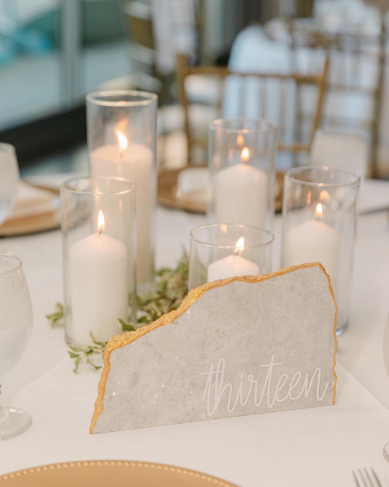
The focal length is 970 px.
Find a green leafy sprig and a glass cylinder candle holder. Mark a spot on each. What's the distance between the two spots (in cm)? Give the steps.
Green leafy sprig: pixel (146, 308), depth ≈ 116.6 cm
Glass cylinder candle holder: pixel (127, 158), depth ≈ 122.6 cm
Gap in the image plane ≈ 18.8 cm
Depth gap = 122.6 - 116.6 = 6.0 cm
Total distance = √(gap in the image plane² + depth gap²) = √(18.8² + 6.0²) = 19.7 cm
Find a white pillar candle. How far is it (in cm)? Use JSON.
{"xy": [145, 191], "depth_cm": 123.9}
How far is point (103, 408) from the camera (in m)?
0.949
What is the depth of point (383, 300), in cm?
124.0
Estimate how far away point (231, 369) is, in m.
0.978
